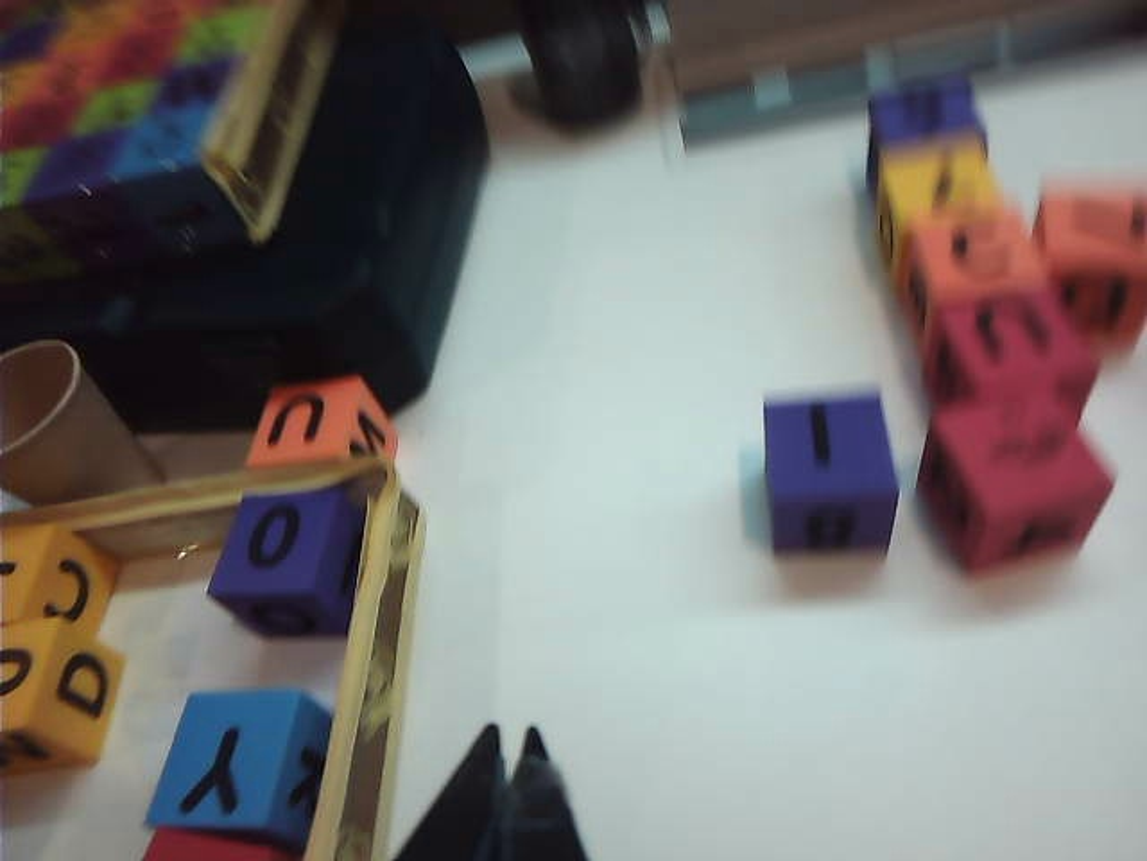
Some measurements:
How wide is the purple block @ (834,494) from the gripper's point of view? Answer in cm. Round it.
5 cm wide.
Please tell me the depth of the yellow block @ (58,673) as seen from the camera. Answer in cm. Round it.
It's roughly 37 cm from the lens.
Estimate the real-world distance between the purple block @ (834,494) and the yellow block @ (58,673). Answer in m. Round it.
Just about 0.35 m.
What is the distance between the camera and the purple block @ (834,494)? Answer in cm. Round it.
It's about 33 cm away.
